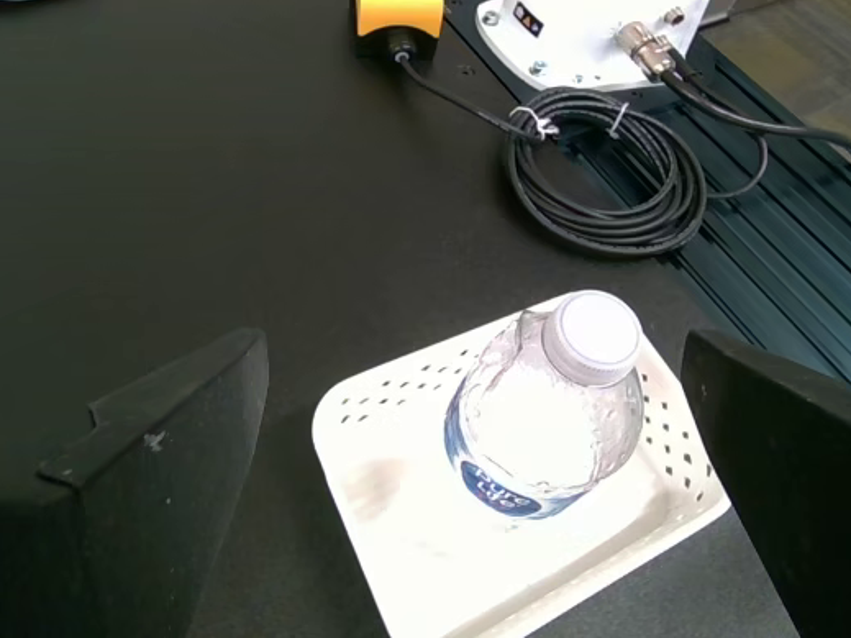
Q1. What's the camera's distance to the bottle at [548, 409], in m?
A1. Roughly 0.207 meters.

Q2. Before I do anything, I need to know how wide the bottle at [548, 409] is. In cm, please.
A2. Probably around 6.1 centimeters.

